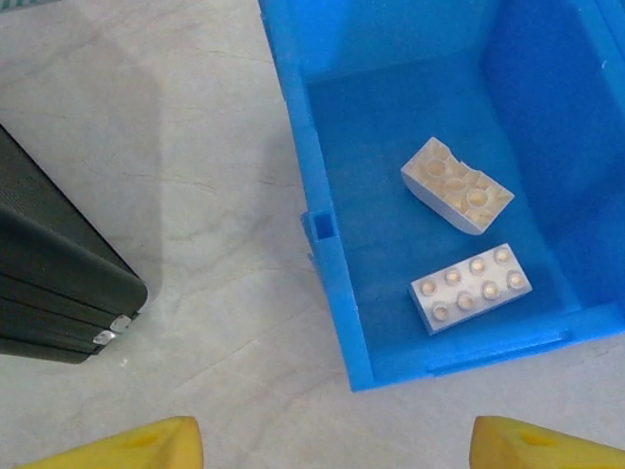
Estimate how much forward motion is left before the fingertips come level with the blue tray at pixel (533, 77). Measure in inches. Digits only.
8.9
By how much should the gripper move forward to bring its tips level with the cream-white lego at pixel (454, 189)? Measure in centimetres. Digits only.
21.0
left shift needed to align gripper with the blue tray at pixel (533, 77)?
No.
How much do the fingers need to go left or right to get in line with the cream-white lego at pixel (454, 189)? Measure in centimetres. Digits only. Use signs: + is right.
7.6
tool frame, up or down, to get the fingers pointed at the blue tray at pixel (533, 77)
up
